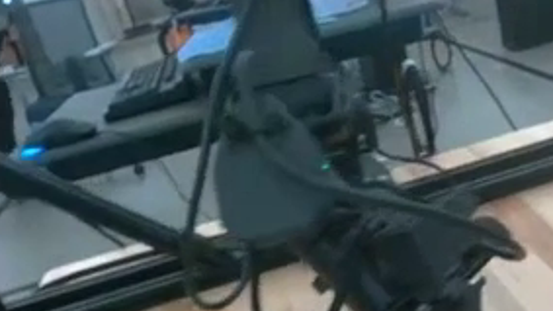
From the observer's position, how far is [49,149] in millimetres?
1168

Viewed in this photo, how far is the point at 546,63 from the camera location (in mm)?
4219

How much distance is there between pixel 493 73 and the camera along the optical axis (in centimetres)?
434.3

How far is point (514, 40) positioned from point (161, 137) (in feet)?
14.01

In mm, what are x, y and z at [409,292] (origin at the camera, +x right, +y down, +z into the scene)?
(80, 82, 370)

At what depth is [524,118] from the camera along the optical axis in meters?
3.33

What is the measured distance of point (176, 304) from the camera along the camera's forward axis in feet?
2.11

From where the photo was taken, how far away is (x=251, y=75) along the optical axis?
1.387ft

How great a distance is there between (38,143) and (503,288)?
90.7cm

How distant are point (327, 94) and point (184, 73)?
0.87 m

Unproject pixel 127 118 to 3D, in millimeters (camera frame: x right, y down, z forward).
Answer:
(-256, -62, 1237)

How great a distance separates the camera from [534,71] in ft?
13.49

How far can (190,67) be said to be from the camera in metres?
1.19

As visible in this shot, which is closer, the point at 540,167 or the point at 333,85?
the point at 333,85

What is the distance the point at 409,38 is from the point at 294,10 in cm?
82.1

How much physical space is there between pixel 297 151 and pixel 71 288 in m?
0.45

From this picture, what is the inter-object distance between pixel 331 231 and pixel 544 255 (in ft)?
0.82

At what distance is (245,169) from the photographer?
35.2 centimetres

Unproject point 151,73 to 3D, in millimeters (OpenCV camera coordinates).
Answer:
(-253, -169, 1467)

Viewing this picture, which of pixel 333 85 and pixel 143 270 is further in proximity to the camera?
pixel 143 270
